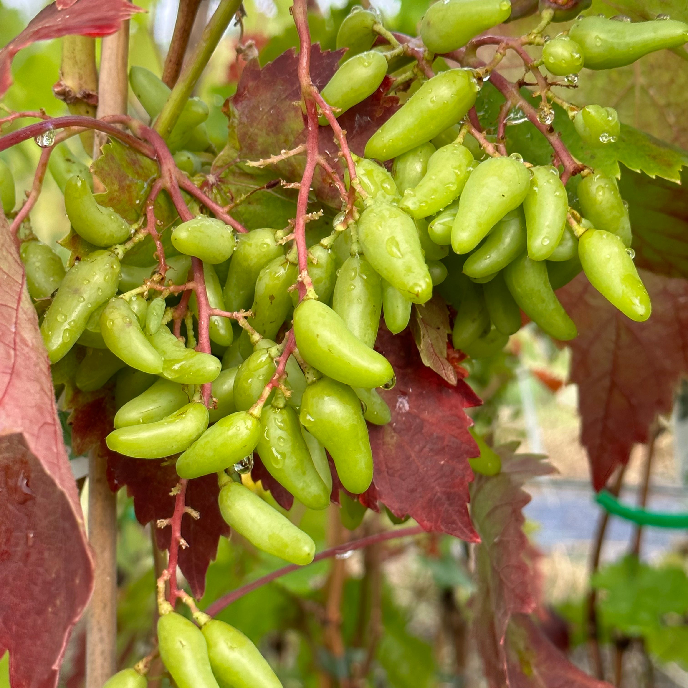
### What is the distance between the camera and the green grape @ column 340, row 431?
10.0 in.

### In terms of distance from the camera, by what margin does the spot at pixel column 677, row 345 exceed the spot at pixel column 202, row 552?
4.9 in.

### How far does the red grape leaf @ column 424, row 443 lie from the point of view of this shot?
11.9 in.

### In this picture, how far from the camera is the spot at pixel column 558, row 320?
11.3 in.

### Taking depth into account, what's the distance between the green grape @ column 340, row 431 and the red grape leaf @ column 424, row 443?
2.1 in.

